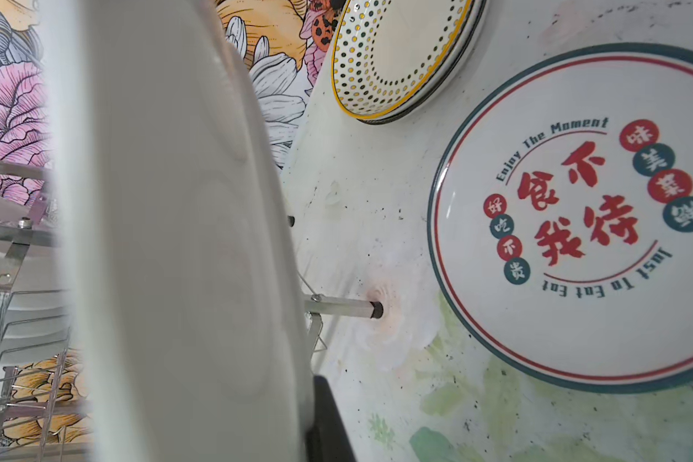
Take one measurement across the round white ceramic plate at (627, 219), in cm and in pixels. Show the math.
Physical span ≈ 18.7 cm
Edges: (603, 45), (646, 389)
Span in pixels = √((646 − 603)² + (389 − 45)²) = 347 px
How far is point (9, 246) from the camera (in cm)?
29.1
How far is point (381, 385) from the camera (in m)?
0.370
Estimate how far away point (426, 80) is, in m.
0.325
